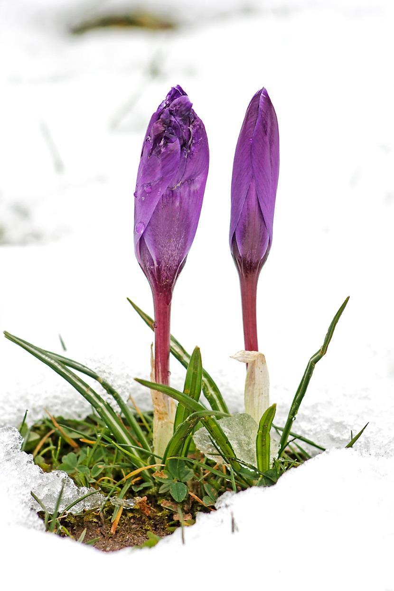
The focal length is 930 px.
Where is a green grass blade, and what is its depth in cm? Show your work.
Location: (307, 379)
Opposite edges: (278, 455), (348, 296)
Size in the image = √((348 - 278)² + (455 - 296)²) = 174 px
Physical size ≈ 4.8 cm
Depth = focal length × physical size / size in the image = 930 × 4.8 / 174 = 25.7 cm
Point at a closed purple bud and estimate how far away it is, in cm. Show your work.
Location: (253, 203)
Opposite edges: (246, 349), (263, 88)
Size in the image = √((263 - 246)² + (349 - 88)²) = 262 px
Physical size ≈ 7.0 cm
Depth = focal length × physical size / size in the image = 930 × 7.0 / 262 = 24.8 cm
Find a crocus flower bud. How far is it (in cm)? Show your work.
Location: (166, 225)
Opposite edges: (157, 453), (175, 86)
Size in the image = √((175 - 157)² + (453 - 86)²) = 367 px
Physical size ≈ 9.6 cm
Depth = focal length × physical size / size in the image = 930 × 9.6 / 367 = 24.3 cm
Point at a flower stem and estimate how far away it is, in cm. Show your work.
Location: (162, 375)
Opposite edges: (161, 455), (162, 292)
Size in the image = √((162 - 161)² + (455 - 292)²) = 163 px
Physical size ≈ 4.6 cm
Depth = focal length × physical size / size in the image = 930 × 4.6 / 163 = 26.2 cm
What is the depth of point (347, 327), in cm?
33.1
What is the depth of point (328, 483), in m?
0.245
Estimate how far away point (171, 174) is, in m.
0.239
